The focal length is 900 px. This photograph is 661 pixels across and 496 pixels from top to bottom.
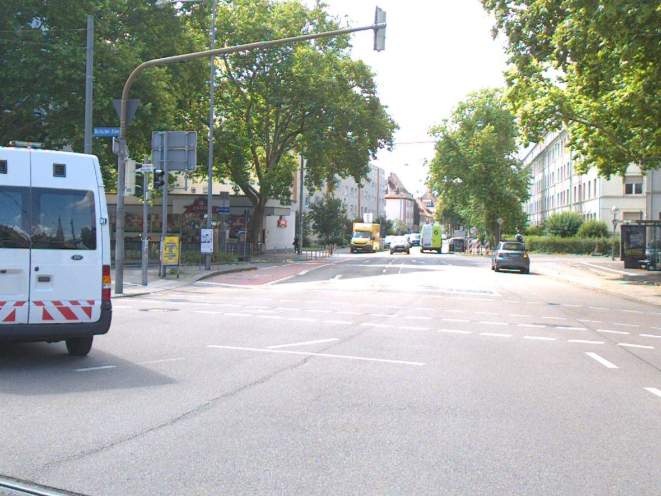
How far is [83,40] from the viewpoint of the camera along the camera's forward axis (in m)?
39.0

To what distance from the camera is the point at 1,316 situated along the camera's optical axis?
9104 mm

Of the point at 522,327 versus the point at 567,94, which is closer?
the point at 522,327

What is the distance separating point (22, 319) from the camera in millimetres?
9132

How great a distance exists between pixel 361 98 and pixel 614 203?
69.5 feet

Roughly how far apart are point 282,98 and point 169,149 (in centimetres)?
2977

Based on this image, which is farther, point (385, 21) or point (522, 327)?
point (385, 21)

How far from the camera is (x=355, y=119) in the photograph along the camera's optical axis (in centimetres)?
5935

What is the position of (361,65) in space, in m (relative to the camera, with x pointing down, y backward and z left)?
(-11.12, -57.91, -1.98)

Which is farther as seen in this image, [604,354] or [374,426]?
[604,354]

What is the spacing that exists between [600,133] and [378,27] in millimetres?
35125

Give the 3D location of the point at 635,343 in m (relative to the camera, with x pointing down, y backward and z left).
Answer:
(1.29, -13.20, -4.34)

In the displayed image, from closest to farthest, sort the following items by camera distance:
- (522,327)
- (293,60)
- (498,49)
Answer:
(522,327), (498,49), (293,60)

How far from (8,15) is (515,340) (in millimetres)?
32846

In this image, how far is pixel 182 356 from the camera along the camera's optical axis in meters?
10.9

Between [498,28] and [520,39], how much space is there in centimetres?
205

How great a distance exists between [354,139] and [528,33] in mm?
23416

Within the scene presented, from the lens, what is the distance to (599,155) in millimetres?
52750

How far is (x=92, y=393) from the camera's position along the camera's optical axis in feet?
29.6

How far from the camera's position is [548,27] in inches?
1256

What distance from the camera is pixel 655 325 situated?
1641 centimetres

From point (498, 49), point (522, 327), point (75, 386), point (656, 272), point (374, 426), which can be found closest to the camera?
point (374, 426)

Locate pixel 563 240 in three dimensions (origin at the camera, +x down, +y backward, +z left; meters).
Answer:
(-0.59, -76.09, -19.24)
